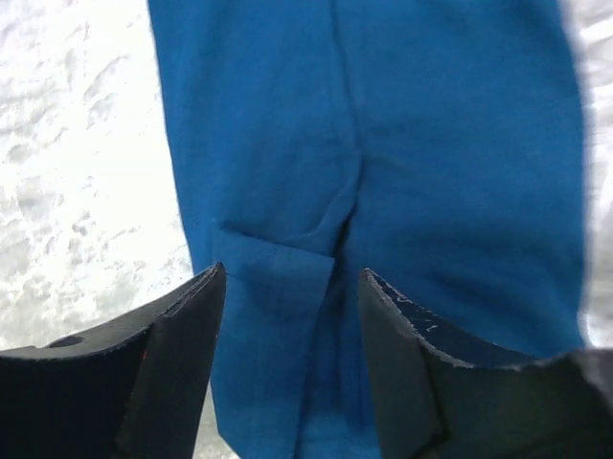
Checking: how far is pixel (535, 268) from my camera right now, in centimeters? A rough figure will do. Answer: 19 cm
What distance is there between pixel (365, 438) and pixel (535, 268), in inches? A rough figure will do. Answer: 5 in
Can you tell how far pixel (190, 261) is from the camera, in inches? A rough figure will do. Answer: 8 in
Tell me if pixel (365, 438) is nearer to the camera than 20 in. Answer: yes
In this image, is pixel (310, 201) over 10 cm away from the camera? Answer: yes
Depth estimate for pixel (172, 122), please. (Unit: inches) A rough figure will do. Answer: 7 in
